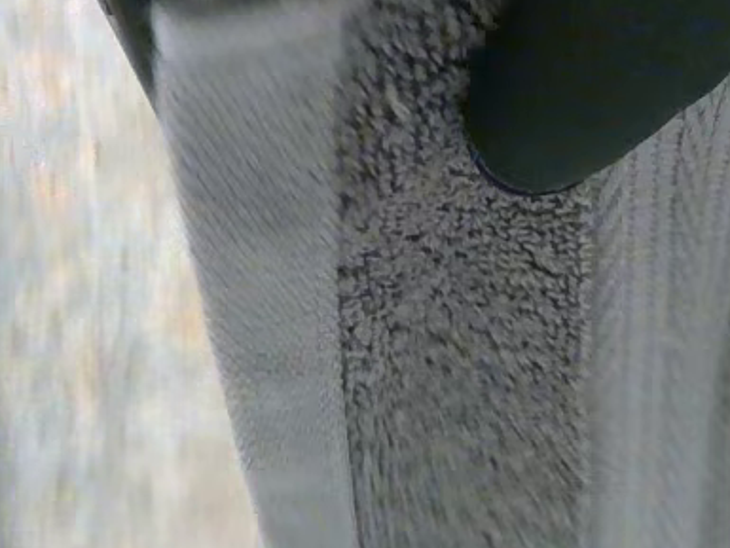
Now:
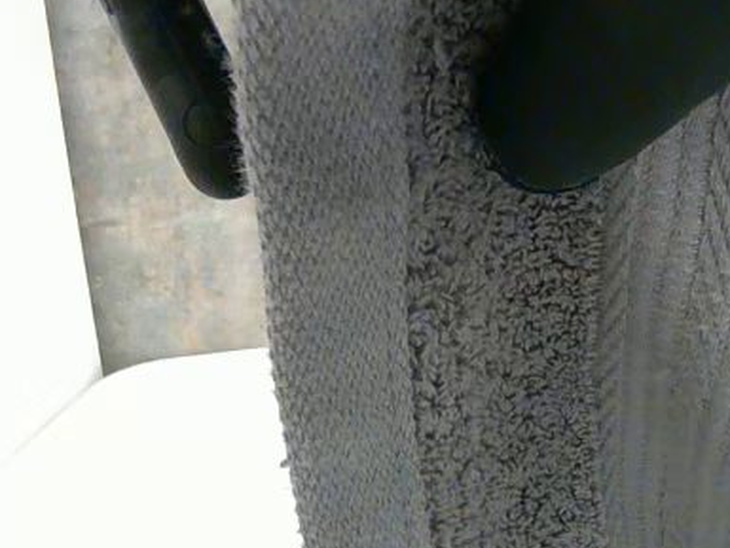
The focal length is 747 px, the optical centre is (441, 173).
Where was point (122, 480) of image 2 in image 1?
out of view
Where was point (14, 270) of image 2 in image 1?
out of view
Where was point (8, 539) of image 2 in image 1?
out of view
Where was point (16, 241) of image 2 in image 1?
out of view
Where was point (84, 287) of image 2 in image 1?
out of view
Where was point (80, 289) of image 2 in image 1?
out of view
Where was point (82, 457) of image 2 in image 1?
out of view
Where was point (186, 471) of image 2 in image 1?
out of view
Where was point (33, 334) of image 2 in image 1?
out of view
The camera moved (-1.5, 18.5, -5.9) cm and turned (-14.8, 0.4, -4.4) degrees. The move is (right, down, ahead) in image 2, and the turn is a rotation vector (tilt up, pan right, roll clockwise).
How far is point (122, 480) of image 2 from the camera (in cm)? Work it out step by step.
Same point in image 1: out of view, so can't triangulate
Depth ~ 47.5 cm
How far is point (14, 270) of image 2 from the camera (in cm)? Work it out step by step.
Same point in image 1: out of view, so can't triangulate
Depth ~ 56.9 cm
